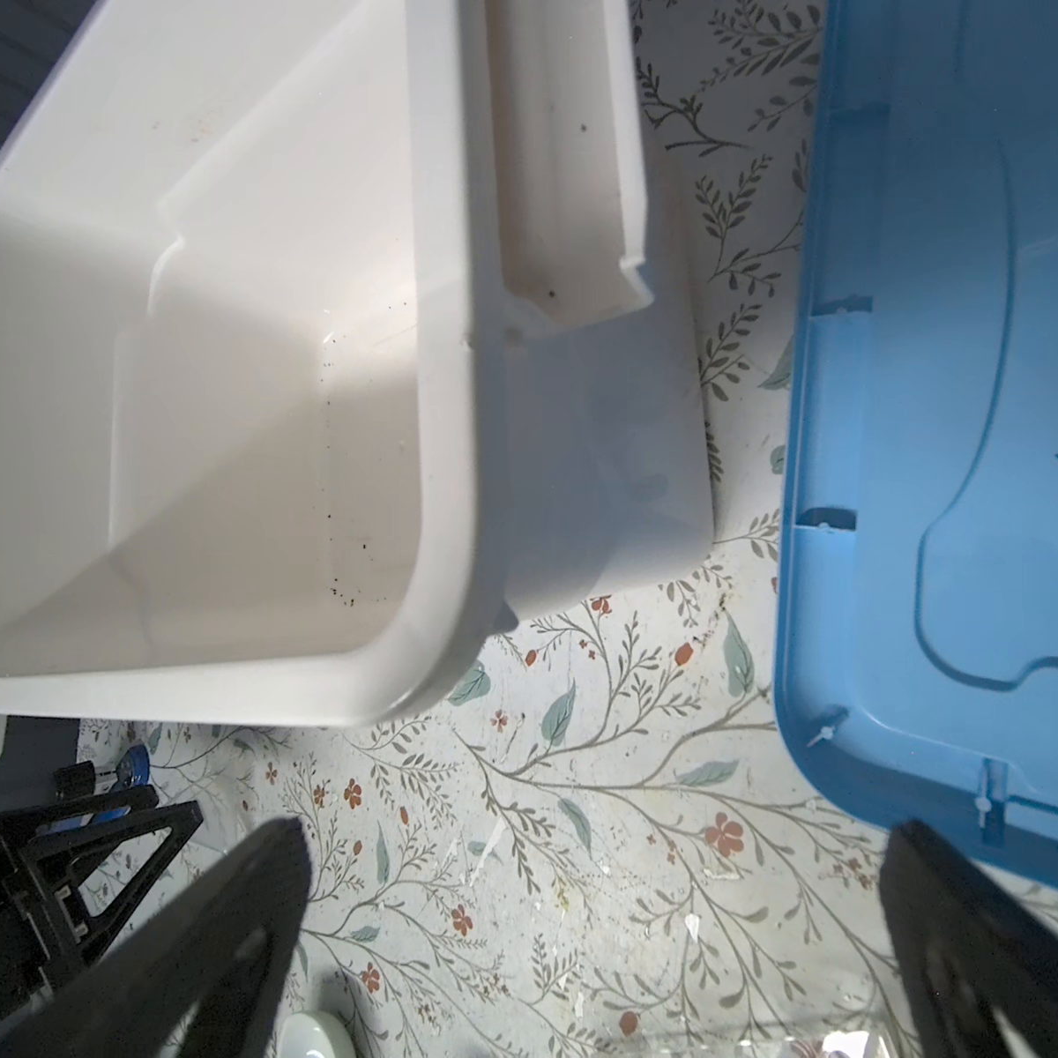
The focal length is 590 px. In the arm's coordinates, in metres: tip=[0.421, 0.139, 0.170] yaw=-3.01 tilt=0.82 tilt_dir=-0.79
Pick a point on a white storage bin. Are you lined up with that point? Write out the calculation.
White storage bin: pixel (336, 409)
Spot straight below the gripper: (809, 714)
Offset right in the picture ≈ -0.301 m
Offset up in the picture ≈ 0.163 m
Picture right, in the arm's axes = (cos(yaw), sin(yaw)) = (cos(-3.01), sin(-3.01)) = (-0.991, -0.131)
Picture up, in the arm's axes = (-sin(yaw), cos(yaw)) = (0.131, -0.991)
Move = offset right · picture right + offset up · picture up = -0.301 · (-0.991, -0.131) + 0.163 · (0.131, -0.991) = (0.320, -0.122) m
Goal = tip + move = (0.421, 0.139) + (0.320, -0.122) = (0.741, 0.017) m
Distance to move = √(0.320² + (-0.122)²) = 0.342 m
Lined up (within 0.02 m)? 0.342 ≥ 0.02, so no
